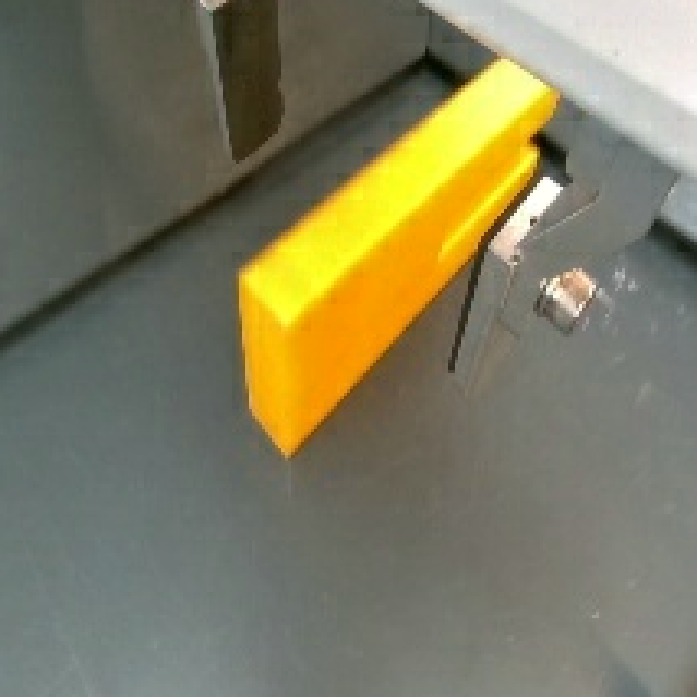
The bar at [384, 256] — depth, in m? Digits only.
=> 0.153
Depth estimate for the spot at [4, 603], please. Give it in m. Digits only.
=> 0.142
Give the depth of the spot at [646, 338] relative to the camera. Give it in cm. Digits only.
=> 20.8
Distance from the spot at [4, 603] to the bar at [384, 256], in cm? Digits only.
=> 13.3
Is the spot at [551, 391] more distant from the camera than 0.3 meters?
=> No.
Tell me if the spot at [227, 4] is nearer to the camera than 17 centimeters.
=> Yes.
